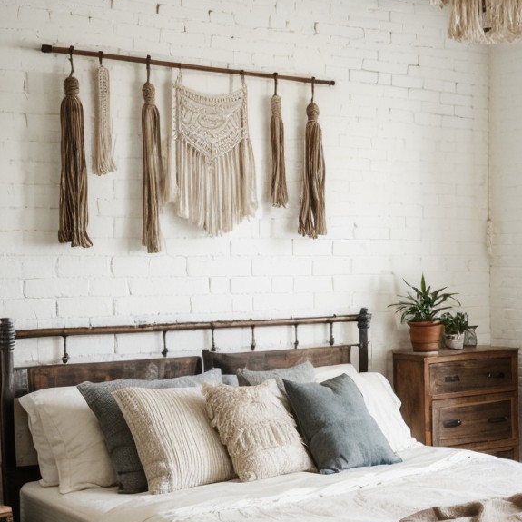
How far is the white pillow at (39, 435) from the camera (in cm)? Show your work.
Edges: (26, 394), (52, 486)
Real span: about 37.1 cm
Apparent span = sqrt((52 - 26)^2 + (486 - 394)^2) = 96 px
Focal length: about 940 px
Depth = focal length * real span / apparent span = 940 * 37.1 / 96 = 363.3 cm
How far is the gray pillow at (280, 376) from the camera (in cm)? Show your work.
Edges: (238, 383), (315, 374)
Real span: about 33.9 cm
Apparent span = sqrt((315 - 238)^2 + (383 - 374)^2) = 78 px
Depth = focal length * real span / apparent span = 940 * 33.9 / 78 = 408.5 cm
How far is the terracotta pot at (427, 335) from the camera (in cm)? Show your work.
Edges: (409, 337), (442, 337)
Real span: about 16.9 cm
Apparent span = 442 - 409 = 33 px
Depth = focal length * real span / apparent span = 940 * 16.9 / 33 = 481.4 cm
